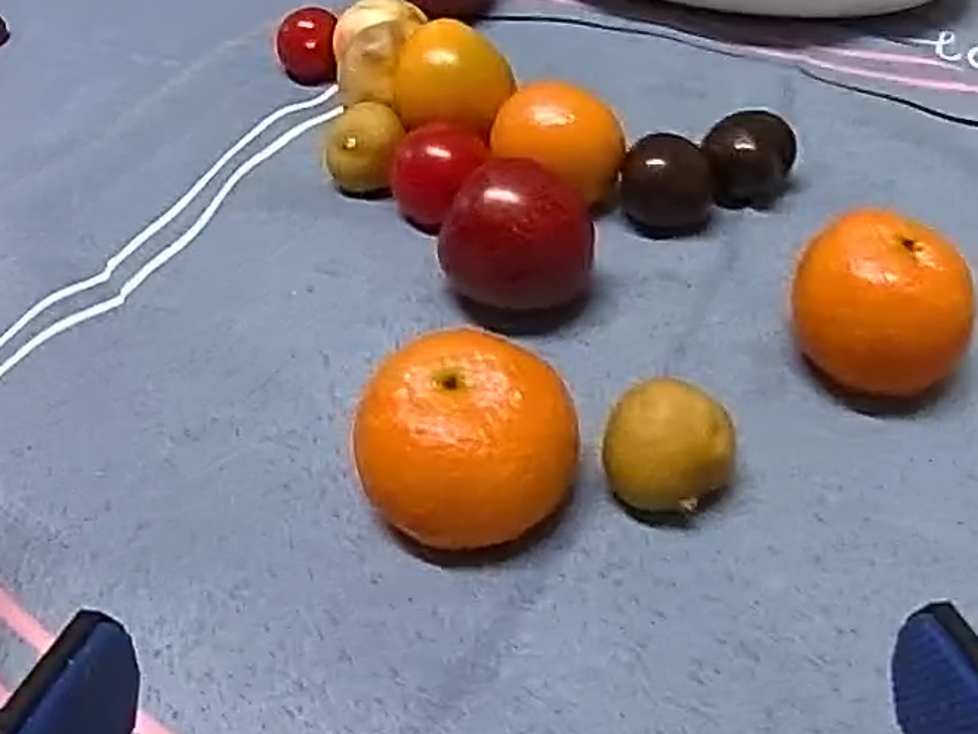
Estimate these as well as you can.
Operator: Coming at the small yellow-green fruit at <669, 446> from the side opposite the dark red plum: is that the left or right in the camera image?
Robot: Right.
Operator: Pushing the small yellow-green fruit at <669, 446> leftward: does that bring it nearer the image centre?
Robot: Yes.
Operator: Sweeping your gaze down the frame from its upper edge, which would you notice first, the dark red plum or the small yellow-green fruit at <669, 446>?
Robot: The dark red plum.
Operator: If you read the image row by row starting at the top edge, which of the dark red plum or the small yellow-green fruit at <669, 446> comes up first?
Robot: The dark red plum.
